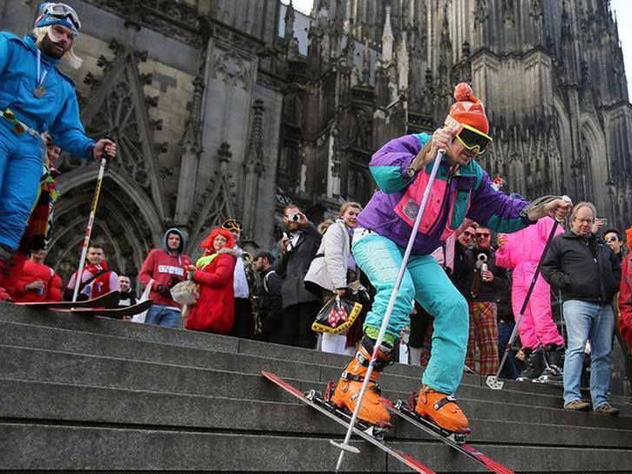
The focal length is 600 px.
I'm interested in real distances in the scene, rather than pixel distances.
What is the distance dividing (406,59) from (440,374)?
2502 centimetres

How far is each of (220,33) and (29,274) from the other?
10.1m

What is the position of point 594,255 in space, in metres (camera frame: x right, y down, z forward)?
(2.71, 0.18, 5.69)

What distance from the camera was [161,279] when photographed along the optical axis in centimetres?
733

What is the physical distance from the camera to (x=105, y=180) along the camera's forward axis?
40.9ft

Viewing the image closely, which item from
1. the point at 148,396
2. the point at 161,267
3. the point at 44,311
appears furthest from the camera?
the point at 161,267

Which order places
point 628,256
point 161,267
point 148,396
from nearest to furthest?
point 148,396 → point 628,256 → point 161,267

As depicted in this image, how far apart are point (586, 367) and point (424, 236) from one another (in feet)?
16.0

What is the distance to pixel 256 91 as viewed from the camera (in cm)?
1618

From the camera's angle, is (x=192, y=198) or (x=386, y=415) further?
(x=192, y=198)

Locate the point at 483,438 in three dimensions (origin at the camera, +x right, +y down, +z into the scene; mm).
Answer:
(1141, 1375, 4032)

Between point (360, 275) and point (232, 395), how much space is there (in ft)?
13.1

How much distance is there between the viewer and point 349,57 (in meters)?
25.0

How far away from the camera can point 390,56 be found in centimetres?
2673

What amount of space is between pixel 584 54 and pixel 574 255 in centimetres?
3796

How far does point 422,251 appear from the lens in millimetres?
3682

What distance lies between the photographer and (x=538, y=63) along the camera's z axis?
3000 centimetres

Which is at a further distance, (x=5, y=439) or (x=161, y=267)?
(x=161, y=267)

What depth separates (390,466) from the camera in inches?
122

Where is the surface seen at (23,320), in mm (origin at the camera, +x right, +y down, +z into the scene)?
(-1854, 529, 3947)

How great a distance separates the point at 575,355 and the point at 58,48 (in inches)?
203

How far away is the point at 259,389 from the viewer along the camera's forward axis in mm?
3702
